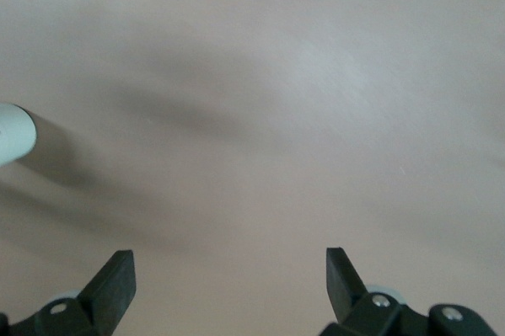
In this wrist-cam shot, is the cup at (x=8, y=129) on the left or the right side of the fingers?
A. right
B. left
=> B
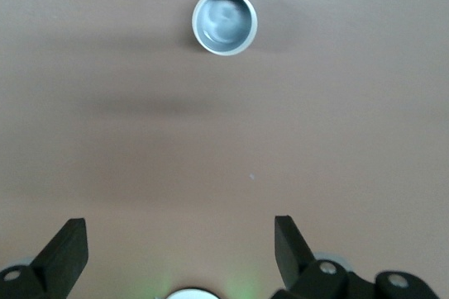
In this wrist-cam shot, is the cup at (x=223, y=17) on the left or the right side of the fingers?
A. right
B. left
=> A
